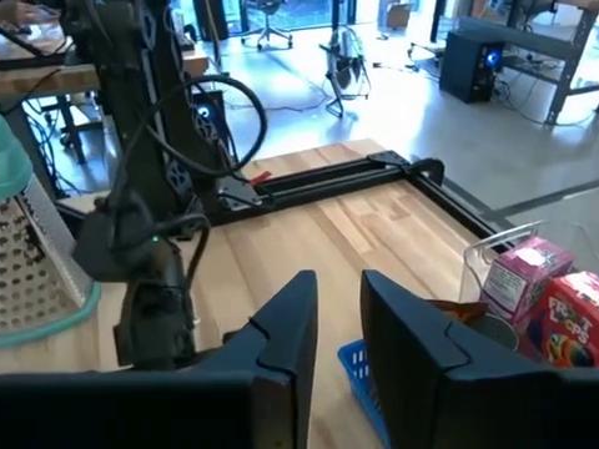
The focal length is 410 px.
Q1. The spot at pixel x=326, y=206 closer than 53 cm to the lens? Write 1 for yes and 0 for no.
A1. 0

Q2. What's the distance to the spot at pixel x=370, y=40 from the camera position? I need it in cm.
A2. About 493.3 cm.

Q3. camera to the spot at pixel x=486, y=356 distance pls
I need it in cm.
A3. About 6.2 cm.

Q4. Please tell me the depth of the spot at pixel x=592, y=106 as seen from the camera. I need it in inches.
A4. About 127.8 in.

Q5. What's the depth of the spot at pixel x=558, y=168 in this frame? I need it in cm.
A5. About 249.0 cm.

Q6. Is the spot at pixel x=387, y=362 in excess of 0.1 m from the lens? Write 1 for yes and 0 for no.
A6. 0

